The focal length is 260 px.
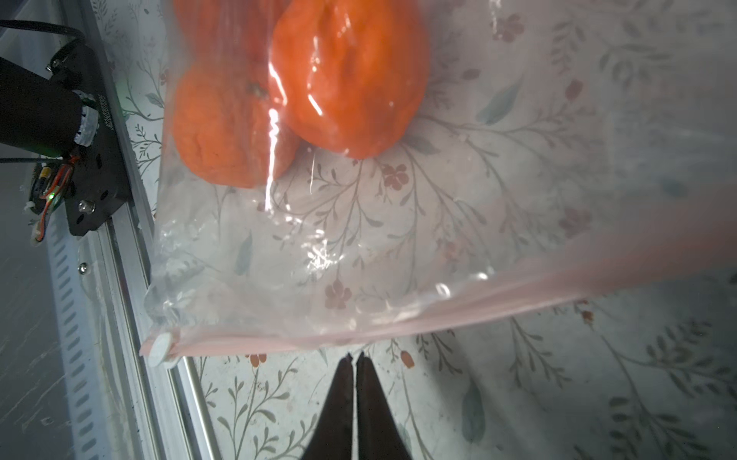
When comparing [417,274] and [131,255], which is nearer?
[417,274]

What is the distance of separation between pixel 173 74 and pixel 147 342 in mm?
211

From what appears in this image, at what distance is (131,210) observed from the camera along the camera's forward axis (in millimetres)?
224

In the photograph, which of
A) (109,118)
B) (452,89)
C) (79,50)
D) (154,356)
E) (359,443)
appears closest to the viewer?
(359,443)

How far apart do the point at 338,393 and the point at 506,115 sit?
143mm

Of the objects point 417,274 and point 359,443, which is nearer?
point 359,443

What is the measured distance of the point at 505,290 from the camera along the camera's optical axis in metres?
0.12

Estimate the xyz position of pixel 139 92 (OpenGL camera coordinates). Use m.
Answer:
(-0.206, 0.118, -0.244)

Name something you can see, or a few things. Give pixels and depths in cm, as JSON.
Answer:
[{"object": "white slider", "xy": [162, 348], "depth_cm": 18.0}, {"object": "pink zip strip", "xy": [399, 331], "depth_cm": 13.7}]

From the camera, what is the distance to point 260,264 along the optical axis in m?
0.17

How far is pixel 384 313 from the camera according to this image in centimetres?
14.0

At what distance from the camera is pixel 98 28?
0.29 m

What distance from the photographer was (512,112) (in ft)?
0.44

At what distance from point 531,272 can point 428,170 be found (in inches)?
2.73

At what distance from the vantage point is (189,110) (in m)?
0.14

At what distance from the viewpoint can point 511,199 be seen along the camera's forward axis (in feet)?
0.42

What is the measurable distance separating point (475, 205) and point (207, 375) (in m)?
0.20

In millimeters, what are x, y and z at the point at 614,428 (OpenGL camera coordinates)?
(104, -77, -105)
